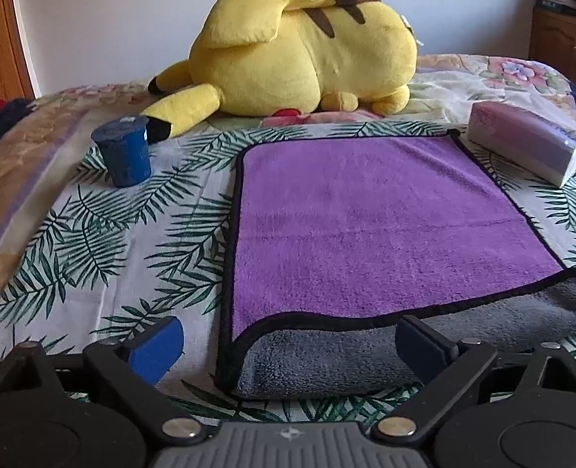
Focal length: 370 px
Operator: I'm trying to figure out how much farther back point (519, 81) is than point (234, 27). Any idea?
A. 99.7 centimeters B. 195.2 centimeters C. 26.0 centimeters D. 50.9 centimeters
Robot: C.
Operator: How far back from the lens is point (214, 336)?
A. 3.7 centimeters B. 6.7 centimeters C. 21.4 centimeters D. 11.9 centimeters
Robot: C.
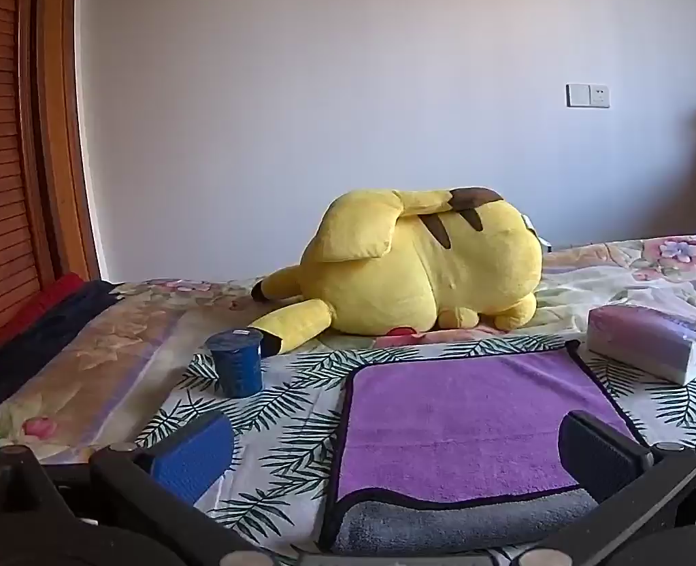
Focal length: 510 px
Operator: I'm trying to figure out how much farther back point (378, 171) is than point (602, 314). Any idea?
A. 208.9 centimeters B. 111.1 centimeters
Robot: B.
Operator: How far back from the lens is point (133, 41)?
A. 242.5 centimeters B. 157.2 centimeters
Robot: B.
